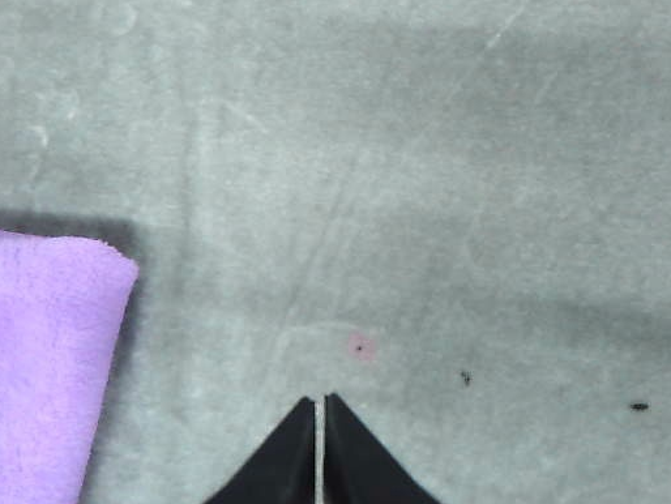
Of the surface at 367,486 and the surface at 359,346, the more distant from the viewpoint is the surface at 359,346.
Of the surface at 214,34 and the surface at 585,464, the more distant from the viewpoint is the surface at 214,34.
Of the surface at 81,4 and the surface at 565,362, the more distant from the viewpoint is the surface at 81,4.
